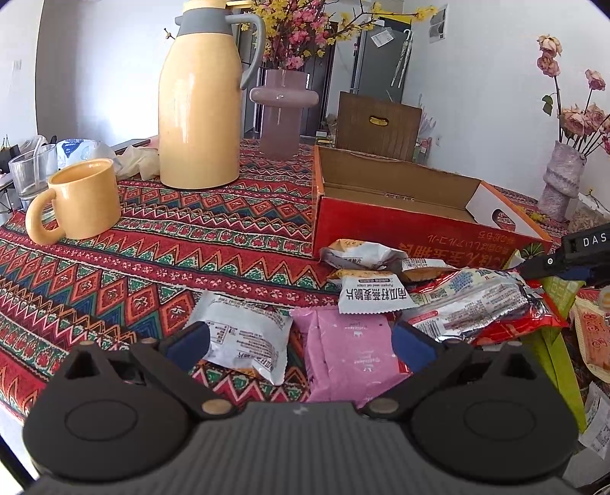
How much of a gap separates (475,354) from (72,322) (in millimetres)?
271

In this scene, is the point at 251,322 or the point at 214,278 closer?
the point at 251,322

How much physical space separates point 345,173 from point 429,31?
8.217 feet

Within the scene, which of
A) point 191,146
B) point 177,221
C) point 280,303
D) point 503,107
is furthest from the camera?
point 503,107

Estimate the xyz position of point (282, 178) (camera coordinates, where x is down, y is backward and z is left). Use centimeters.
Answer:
(-13.3, -48.6, 3.3)

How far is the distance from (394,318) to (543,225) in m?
0.662

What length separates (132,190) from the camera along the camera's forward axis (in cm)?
40.1

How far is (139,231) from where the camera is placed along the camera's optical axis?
30.2 centimetres

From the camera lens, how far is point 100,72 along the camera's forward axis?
2.151 metres

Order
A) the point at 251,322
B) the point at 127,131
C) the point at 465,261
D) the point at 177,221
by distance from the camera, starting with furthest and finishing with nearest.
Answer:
the point at 127,131 > the point at 177,221 > the point at 465,261 > the point at 251,322

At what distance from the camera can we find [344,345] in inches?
7.17

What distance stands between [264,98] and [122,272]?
448 millimetres

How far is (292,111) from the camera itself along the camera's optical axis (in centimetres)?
54.9

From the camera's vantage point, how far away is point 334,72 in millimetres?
4056

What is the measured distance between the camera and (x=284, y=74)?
0.502 metres

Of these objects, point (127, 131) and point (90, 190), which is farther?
point (127, 131)

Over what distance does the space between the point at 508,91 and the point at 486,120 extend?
243 mm

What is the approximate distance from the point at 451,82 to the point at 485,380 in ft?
7.287

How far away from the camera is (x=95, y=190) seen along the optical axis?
26.1 cm

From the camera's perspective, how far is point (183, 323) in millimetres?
203

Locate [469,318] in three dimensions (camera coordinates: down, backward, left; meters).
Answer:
(0.045, -0.170, -0.117)

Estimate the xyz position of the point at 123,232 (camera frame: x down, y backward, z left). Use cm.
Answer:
(-2.6, -29.7, 21.5)

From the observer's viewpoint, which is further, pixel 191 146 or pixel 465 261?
pixel 191 146
